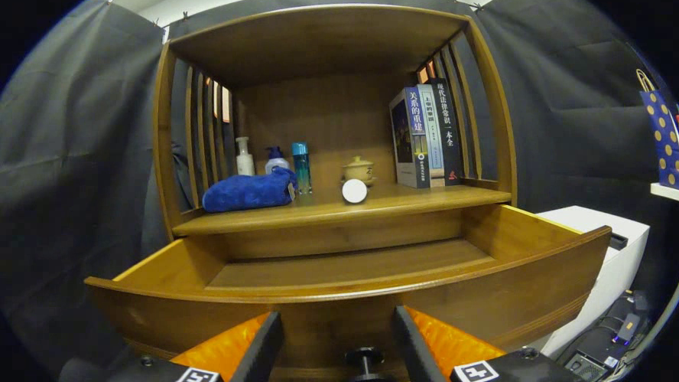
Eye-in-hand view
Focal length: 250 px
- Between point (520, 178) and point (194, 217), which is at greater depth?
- Point (520, 178)
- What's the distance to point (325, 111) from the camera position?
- 0.665 meters
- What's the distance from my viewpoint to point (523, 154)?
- 1.044 meters
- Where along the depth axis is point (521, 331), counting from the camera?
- 0.148 meters
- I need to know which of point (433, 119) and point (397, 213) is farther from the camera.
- Point (433, 119)
